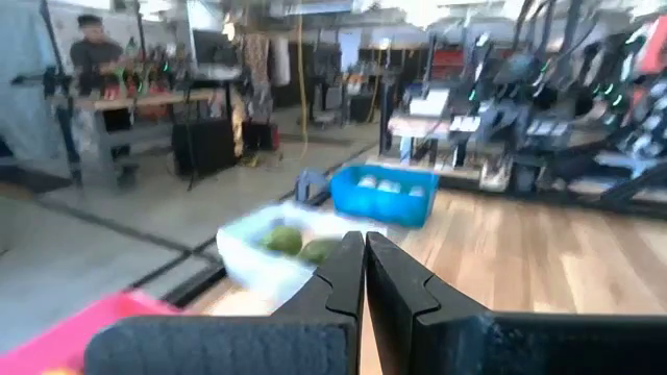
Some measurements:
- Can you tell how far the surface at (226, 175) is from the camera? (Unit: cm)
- About 380.8 centimetres
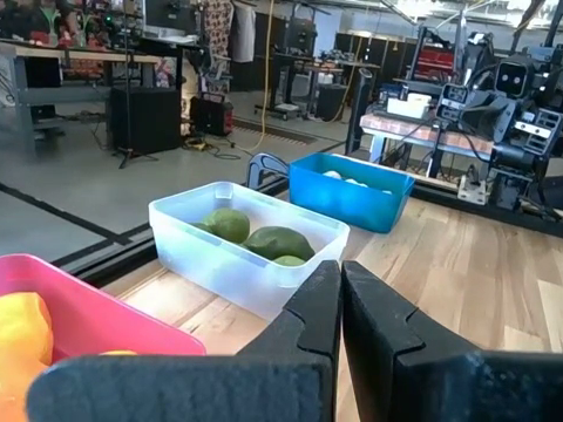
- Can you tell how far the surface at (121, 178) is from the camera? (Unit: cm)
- About 309.0 centimetres
